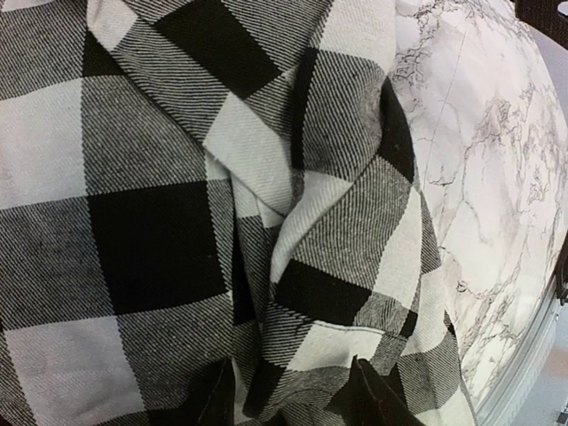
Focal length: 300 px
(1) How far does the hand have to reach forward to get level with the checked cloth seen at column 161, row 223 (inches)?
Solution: 0.5 inches.
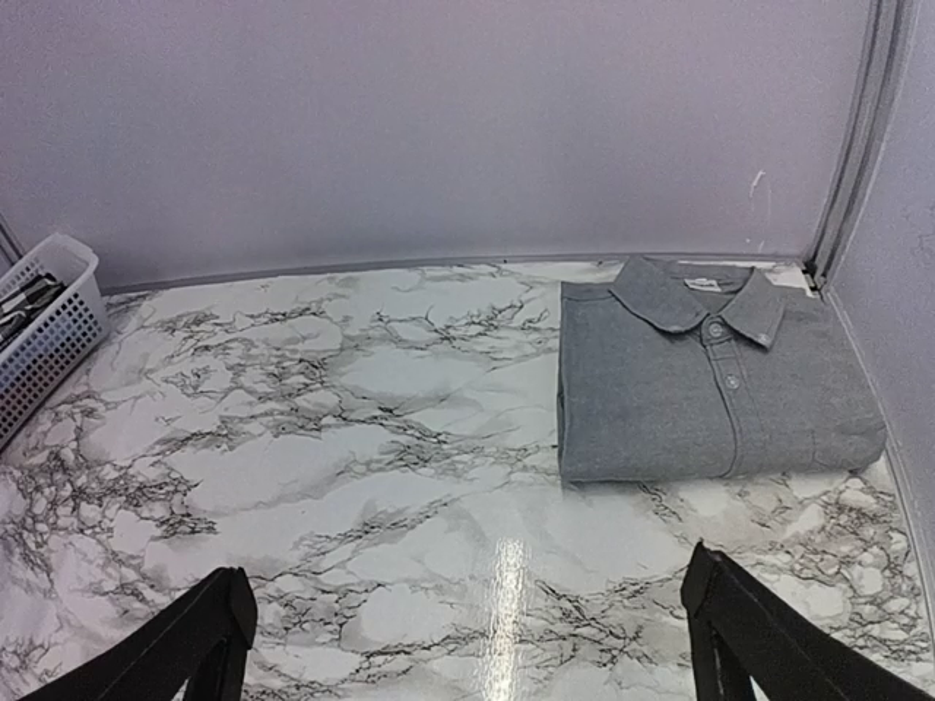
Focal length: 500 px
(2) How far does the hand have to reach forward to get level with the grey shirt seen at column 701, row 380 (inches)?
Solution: 9.6 inches.
